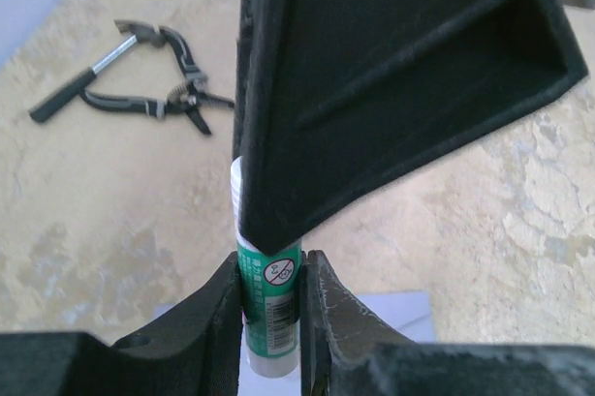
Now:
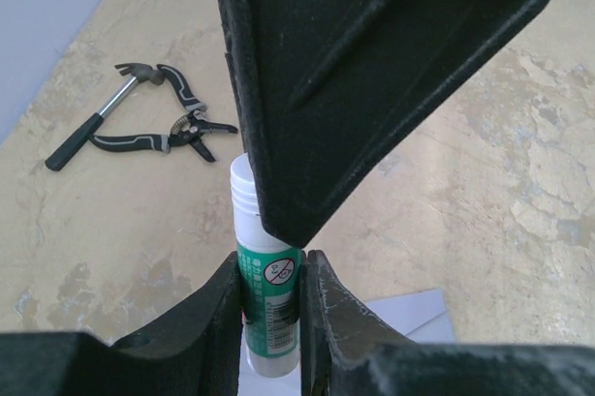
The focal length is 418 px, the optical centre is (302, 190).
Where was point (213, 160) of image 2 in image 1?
[209, 133]
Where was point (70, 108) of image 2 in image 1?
[61, 60]
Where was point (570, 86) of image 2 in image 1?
[572, 107]
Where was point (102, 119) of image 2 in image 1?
[94, 75]
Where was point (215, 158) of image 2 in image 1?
[211, 131]
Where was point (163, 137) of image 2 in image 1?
[159, 102]
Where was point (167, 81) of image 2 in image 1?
[168, 46]
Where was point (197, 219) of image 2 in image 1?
[186, 192]
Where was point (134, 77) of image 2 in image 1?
[133, 36]
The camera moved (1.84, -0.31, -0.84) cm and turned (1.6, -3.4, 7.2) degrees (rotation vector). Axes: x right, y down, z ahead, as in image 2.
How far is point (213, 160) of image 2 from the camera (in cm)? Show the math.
In image 1: (209, 133)
Lens distortion: small
Without the rotation = (209, 133) rotated by (-1.6, 3.4, -7.2) degrees = (229, 156)
Shift in x = 229 - 213 = 16 px
Pixels from centre = 229 - 302 = -73 px
Depth = (focal length * move right - pixels from centre * move ahead) / shift = (418 * 1.84 - (-73) * (-0.84)) / 16 = (769.12 - 61.32) / 16 = 707.8 / 16 = 44.2 cm
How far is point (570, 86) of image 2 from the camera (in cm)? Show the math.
In image 1: (572, 107)
Lens distortion: small
Without the rotation = (572, 107) rotated by (-1.6, 3.4, -7.2) degrees = (594, 80)
Shift in x = 594 - 570 = 24 px
Pixels from centre = 594 - 302 = 292 px
Depth = (focal length * move right - pixels from centre * move ahead) / shift = (418 * 1.84 - 292 * (-0.84)) / 24 = (769.12 - (-245.28)) / 24 = 1014.4 / 24 = 42.3 cm
